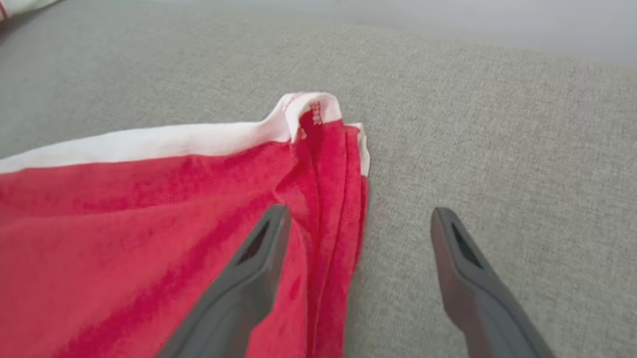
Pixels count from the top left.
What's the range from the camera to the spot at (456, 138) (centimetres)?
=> roughly 18.2 centimetres
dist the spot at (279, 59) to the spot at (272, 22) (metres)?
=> roughly 0.046 metres
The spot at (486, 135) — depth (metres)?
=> roughly 0.180 metres
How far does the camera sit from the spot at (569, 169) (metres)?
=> roughly 0.160 metres
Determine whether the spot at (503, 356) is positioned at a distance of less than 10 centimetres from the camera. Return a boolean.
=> true
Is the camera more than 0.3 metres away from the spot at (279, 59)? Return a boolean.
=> false
